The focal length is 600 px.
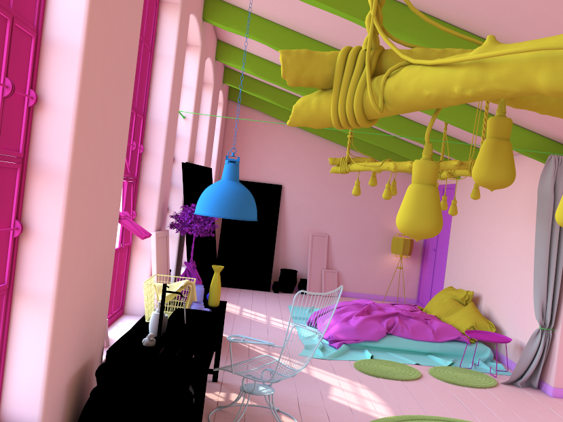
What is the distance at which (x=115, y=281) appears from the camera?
16.6ft

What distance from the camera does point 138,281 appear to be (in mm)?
5450

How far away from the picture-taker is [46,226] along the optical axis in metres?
2.85

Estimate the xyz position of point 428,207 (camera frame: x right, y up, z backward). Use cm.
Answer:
(31, 1, -126)

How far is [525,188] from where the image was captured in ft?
26.7

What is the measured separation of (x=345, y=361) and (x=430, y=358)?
1370mm

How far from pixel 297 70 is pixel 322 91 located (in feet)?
0.30

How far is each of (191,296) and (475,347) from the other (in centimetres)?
471

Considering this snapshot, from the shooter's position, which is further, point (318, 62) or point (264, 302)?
point (264, 302)

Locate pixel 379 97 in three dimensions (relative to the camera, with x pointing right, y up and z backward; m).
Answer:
(0.21, 0.25, -1.30)

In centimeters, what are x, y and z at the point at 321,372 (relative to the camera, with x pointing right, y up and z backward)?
(46, -183, -683)

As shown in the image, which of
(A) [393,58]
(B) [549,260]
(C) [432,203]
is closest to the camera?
(C) [432,203]

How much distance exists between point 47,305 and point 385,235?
1046cm

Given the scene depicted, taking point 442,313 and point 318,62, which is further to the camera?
point 442,313

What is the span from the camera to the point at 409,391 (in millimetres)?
6458

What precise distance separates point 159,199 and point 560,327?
473cm

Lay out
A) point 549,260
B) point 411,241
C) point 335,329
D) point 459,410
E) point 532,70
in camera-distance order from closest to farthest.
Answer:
point 532,70, point 459,410, point 549,260, point 335,329, point 411,241

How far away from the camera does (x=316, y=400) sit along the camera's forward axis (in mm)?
5821

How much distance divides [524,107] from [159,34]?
446 cm

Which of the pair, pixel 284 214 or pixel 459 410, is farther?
pixel 284 214

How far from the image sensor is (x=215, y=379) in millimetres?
6055

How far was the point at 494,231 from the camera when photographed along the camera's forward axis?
29.7 ft

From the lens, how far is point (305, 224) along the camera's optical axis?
12.7m
